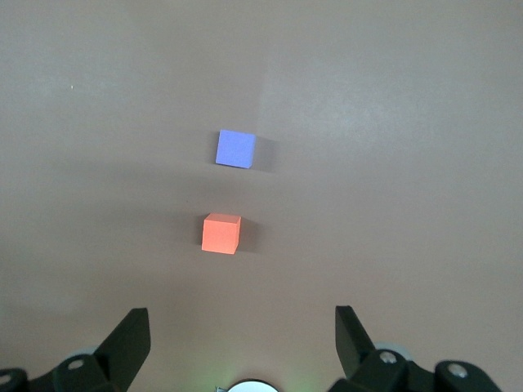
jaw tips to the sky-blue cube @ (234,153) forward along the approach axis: 413 millimetres.
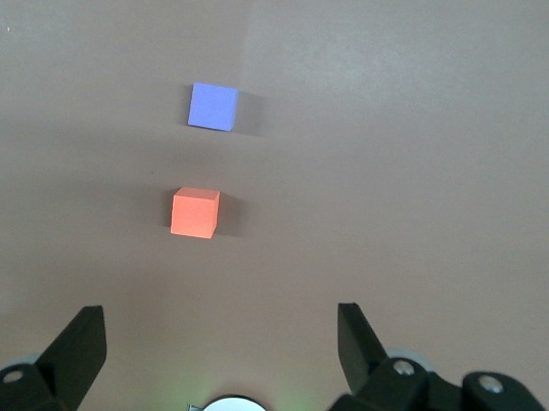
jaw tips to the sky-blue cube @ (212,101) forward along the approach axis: 412 millimetres.
